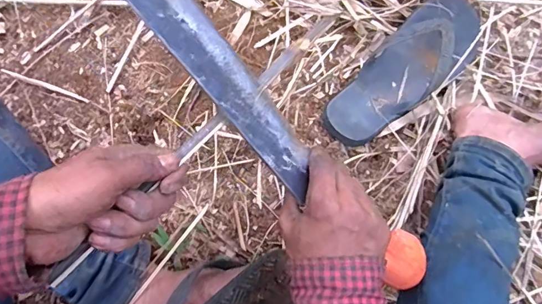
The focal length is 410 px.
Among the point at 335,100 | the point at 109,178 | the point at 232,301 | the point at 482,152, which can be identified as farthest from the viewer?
the point at 335,100

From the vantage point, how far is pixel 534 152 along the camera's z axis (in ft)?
1.769

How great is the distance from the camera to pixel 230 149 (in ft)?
1.853

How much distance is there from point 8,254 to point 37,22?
53.3cm

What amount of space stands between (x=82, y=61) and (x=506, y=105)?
0.647 metres

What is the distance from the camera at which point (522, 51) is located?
660 mm

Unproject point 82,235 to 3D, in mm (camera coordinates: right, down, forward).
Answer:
(-128, 56, 281)

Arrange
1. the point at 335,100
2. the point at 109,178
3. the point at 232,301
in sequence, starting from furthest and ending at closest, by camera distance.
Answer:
the point at 335,100, the point at 232,301, the point at 109,178

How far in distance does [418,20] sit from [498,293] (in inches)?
13.81

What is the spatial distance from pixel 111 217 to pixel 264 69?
15.19 inches

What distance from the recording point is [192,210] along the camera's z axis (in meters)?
0.542

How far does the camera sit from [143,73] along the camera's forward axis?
0.607 m

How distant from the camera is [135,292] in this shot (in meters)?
0.473

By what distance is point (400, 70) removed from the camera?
601mm

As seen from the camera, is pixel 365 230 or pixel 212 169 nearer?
pixel 365 230

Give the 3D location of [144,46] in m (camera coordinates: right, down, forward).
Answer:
(-0.198, -0.166, 0.626)

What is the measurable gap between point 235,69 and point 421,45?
387mm

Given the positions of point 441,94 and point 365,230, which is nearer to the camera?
point 365,230

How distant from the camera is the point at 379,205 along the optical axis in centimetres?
57.1

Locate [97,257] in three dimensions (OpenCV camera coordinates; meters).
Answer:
(-0.193, 0.115, 0.463)

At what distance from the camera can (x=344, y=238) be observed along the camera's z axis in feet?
1.055

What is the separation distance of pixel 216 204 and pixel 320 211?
0.259m
